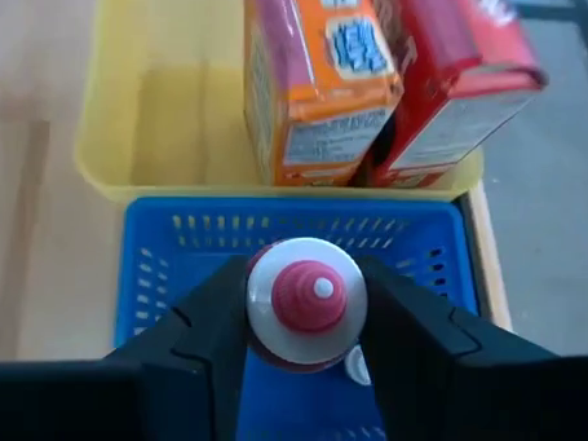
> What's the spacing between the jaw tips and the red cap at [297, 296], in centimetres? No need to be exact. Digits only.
2
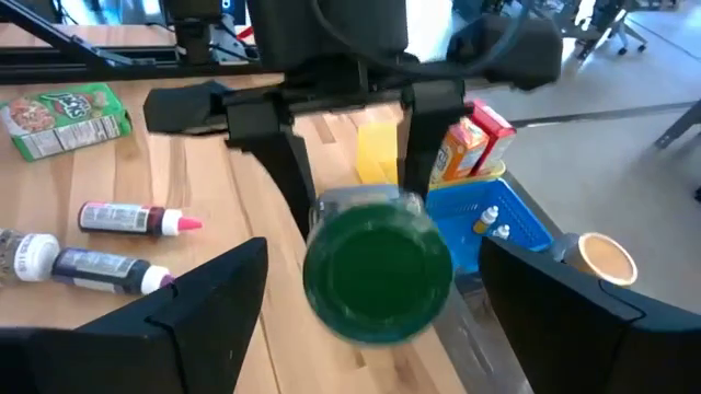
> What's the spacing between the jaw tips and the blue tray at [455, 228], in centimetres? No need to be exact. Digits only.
40
